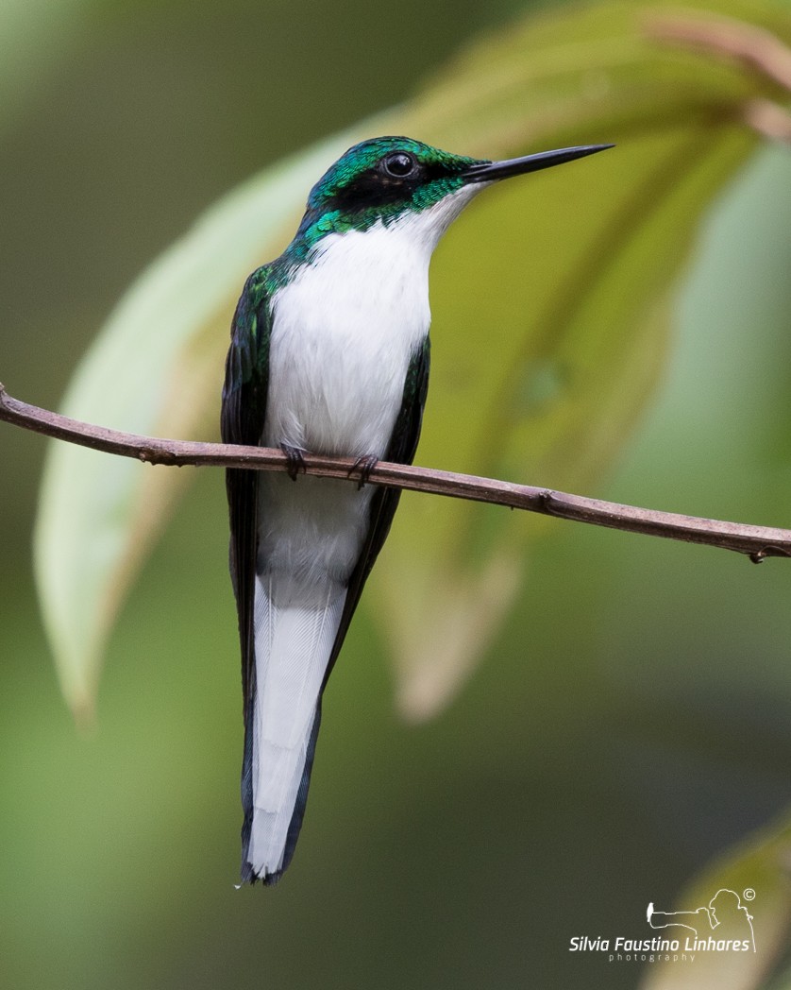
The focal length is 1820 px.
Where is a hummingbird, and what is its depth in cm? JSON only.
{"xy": [328, 404], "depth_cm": 20.7}
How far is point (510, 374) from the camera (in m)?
0.22
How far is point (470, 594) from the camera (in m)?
0.22
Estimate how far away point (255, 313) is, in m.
0.21
